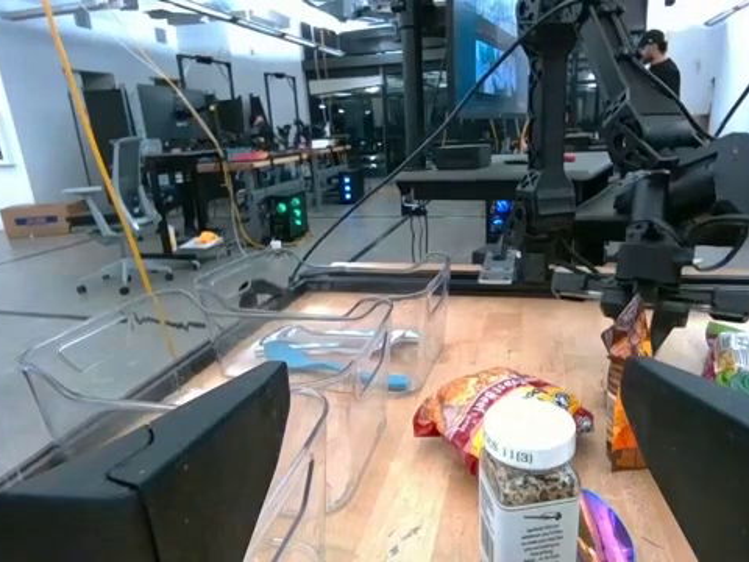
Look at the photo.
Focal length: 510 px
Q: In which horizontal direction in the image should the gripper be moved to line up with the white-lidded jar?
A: right
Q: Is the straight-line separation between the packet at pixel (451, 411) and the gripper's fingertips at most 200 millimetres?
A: no
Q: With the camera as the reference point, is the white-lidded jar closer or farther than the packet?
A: closer
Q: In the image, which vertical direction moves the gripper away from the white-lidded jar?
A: up
